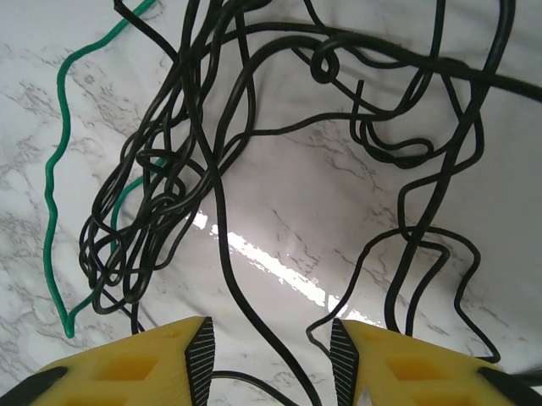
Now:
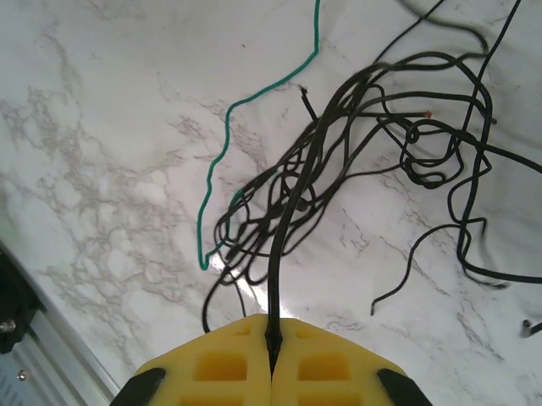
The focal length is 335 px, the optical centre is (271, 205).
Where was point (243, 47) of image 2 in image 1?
out of view
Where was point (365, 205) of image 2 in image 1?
[306, 201]
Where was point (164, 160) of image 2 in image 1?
[17, 154]
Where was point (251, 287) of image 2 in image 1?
hidden
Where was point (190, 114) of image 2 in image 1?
[32, 79]
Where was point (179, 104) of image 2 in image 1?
[13, 64]
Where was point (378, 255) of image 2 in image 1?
[334, 277]
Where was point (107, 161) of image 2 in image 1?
out of view
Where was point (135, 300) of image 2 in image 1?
[32, 346]
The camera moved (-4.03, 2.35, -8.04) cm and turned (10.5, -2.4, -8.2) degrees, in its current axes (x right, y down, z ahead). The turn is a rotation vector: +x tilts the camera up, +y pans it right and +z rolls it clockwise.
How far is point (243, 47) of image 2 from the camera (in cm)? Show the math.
Match in image 1: out of view, so can't triangulate
Estimated depth ≈ 24.2 cm
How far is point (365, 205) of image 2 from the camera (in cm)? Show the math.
Match in image 1: (306, 201)
Lens distortion: small
Without the rotation = (306, 201) rotated by (-10.5, 2.4, 8.2) degrees = (317, 269)
Disparity in y = 269 - 205 = 64 px
Pixels from centre = 269 - 205 = 64 px
Depth = (focal length × move down - pixels from centre × move ahead) / disparity = (335 × 2.35 - 64 × (-8.04)) / 64 = (787.25 - (-514.56)) / 64 = 1301.81 / 64 = 20.3 cm
